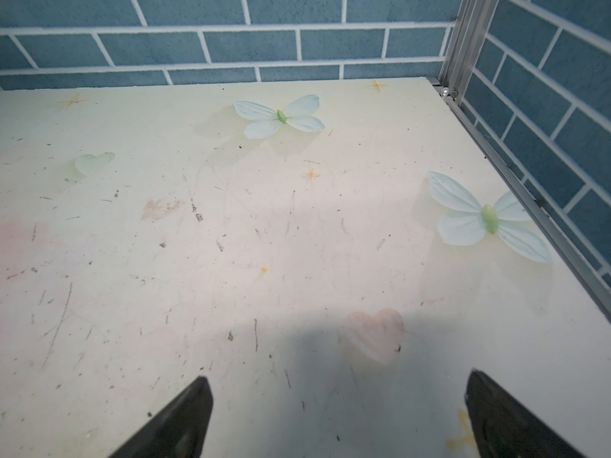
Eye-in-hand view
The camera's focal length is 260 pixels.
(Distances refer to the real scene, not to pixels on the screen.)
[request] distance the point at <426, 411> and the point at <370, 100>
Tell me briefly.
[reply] I'd say 321mm.
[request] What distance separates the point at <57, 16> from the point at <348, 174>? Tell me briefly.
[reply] Somewhere around 393mm.
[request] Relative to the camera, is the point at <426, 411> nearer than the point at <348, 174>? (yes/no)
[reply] yes
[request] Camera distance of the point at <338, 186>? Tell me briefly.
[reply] It's about 237mm away.
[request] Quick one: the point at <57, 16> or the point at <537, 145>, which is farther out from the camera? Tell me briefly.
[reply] the point at <57, 16>
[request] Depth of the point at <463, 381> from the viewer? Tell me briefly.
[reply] Looks like 133mm.
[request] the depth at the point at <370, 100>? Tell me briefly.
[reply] Looks like 332mm.
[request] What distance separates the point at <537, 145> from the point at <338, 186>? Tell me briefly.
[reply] approx 243mm
